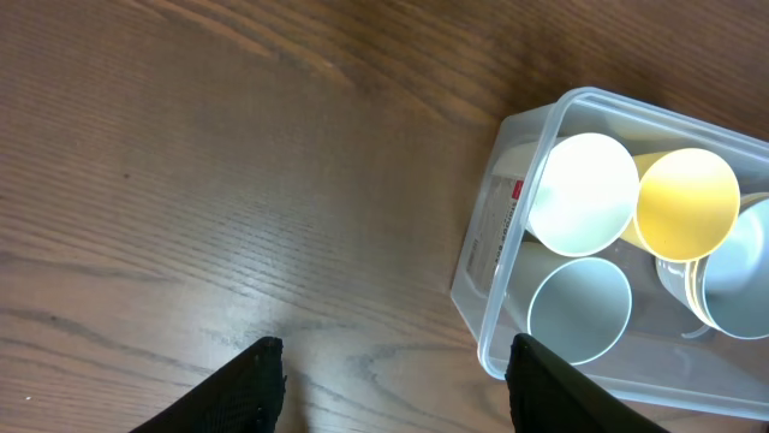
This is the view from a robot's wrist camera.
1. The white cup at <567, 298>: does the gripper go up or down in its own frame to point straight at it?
down
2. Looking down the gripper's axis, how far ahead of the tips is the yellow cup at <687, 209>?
17.4 cm
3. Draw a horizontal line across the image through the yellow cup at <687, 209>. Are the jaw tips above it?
no
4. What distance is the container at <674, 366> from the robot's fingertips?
38.0 cm
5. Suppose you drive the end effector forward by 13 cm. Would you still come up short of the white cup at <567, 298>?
yes
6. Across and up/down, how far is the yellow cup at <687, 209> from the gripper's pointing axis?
right: 21.0 cm; down: 4.1 cm
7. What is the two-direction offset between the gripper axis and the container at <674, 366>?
right: 26.1 cm; down: 20.3 cm
